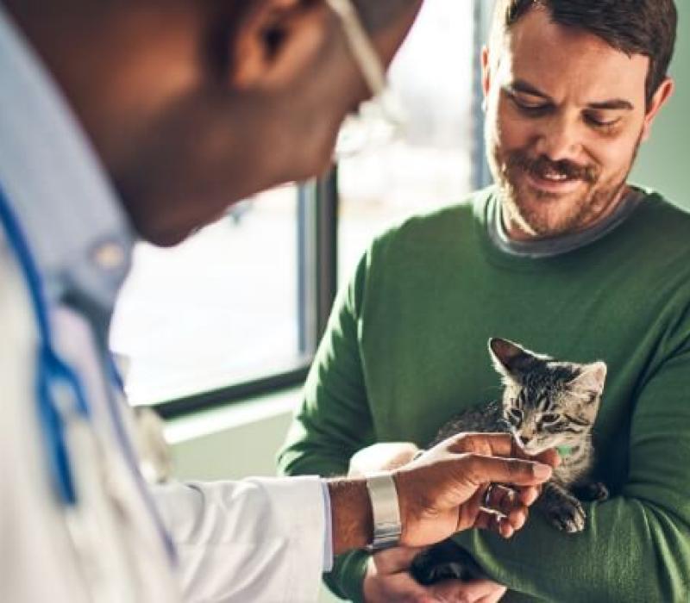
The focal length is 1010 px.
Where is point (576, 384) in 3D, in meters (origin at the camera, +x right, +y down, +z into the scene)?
(0.28, 0.10, 1.22)

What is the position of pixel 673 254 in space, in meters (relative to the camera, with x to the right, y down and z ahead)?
(0.41, -0.06, 1.25)

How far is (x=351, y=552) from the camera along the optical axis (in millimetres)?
1353

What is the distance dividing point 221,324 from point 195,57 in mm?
2389

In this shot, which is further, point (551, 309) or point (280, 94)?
point (551, 309)

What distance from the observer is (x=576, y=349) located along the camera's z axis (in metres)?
1.25

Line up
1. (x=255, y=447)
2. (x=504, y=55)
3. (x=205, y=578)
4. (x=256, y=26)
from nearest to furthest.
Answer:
(x=256, y=26)
(x=205, y=578)
(x=504, y=55)
(x=255, y=447)

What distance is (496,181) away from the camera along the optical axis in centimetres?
141

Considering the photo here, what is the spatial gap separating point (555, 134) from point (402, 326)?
0.33 metres

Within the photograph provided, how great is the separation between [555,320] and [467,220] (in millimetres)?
245

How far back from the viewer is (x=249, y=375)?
271cm

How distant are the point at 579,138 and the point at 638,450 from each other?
397mm

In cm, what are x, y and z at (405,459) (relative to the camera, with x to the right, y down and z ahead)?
(8, 20, 129)

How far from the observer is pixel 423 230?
4.83 feet

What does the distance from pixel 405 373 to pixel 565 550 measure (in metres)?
0.33

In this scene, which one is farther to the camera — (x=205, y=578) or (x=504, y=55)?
(x=504, y=55)

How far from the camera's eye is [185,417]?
2.49m

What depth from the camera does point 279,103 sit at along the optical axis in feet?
1.91

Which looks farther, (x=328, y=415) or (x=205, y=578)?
(x=328, y=415)

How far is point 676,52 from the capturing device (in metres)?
2.09

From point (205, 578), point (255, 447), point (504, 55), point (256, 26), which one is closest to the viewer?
point (256, 26)

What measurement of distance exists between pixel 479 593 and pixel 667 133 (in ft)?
4.13

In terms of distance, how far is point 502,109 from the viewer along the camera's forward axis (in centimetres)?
134
